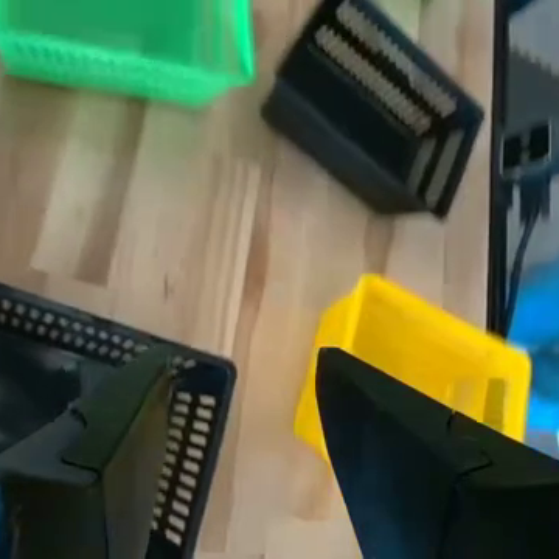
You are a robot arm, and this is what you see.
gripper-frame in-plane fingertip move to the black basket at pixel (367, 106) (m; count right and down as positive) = (0.119, -0.052)
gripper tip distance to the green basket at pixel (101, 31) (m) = 0.293
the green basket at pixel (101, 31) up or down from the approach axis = up
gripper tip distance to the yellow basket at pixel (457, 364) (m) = 0.296
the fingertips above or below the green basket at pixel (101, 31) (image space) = below
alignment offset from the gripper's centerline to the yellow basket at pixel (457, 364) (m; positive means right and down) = (0.165, 0.118)
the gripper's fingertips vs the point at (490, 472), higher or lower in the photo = higher
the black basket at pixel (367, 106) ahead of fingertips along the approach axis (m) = 0.337
